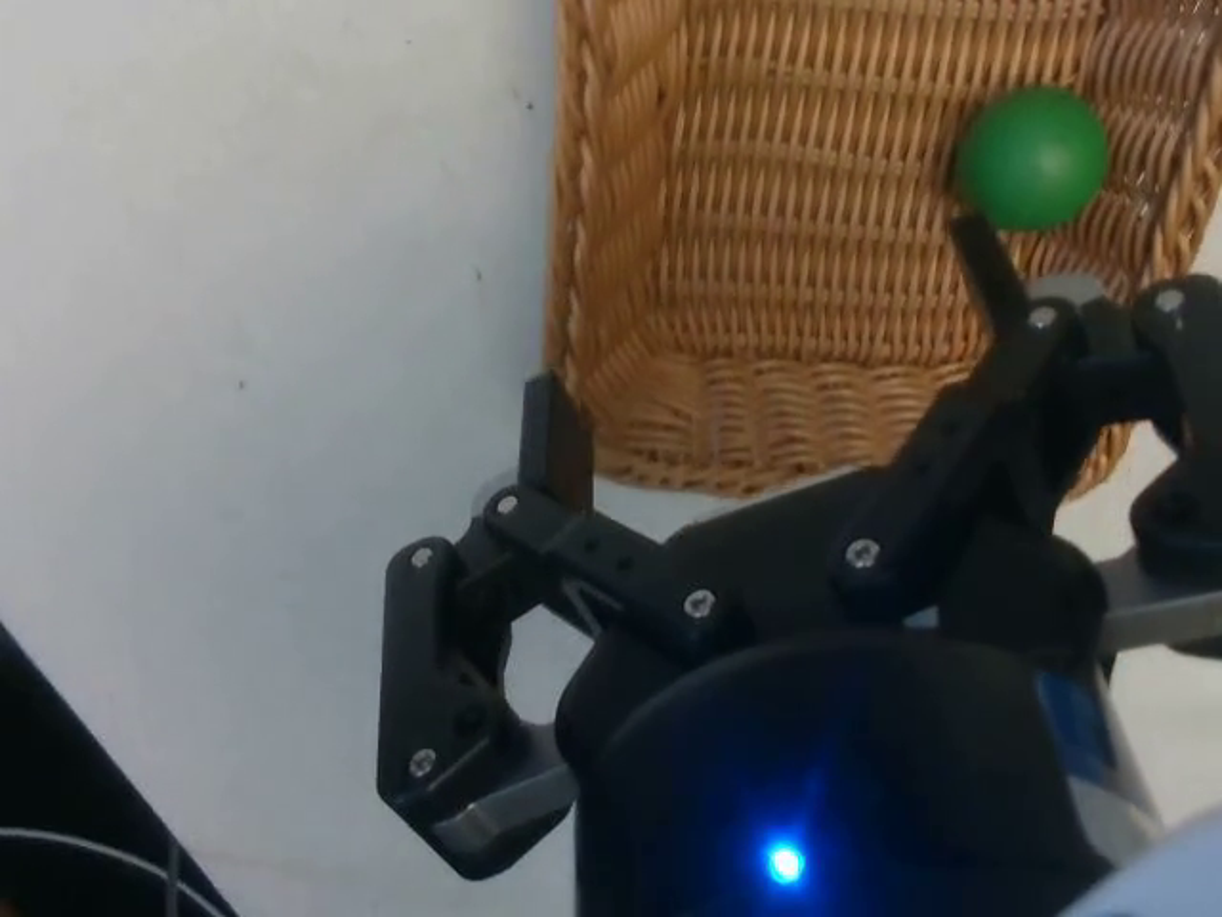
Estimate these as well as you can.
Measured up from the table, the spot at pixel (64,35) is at 0.0 centimeters.
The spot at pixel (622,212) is 3.7 centimeters above the table.
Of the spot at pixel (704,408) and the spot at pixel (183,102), the spot at pixel (183,102) is lower.
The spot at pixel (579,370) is 6.2 centimeters above the table.
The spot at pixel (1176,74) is 4.4 centimeters above the table.
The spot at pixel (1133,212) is 4.4 centimeters above the table.
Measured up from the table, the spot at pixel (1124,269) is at 4.4 centimeters.
